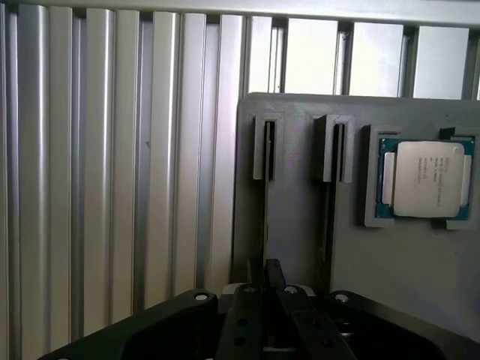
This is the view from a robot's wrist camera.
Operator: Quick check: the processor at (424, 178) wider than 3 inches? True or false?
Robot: false
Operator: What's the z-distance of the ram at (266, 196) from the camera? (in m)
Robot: 0.169 metres
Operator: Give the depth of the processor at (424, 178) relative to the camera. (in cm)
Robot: 16.3 centimetres
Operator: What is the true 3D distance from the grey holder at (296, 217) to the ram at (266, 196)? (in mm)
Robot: 25 millimetres
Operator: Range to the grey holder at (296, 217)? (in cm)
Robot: 17.9 centimetres
